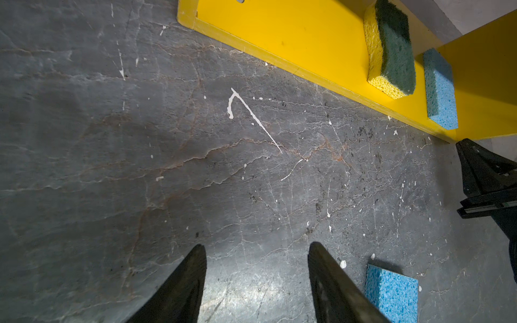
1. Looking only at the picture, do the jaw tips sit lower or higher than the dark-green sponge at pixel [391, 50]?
Lower.
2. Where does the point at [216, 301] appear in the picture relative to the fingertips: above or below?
Below.
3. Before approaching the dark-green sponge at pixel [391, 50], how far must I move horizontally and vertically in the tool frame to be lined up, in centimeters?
16.3cm right, 9.5cm up.
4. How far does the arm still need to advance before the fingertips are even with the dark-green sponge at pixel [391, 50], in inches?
7.4in.
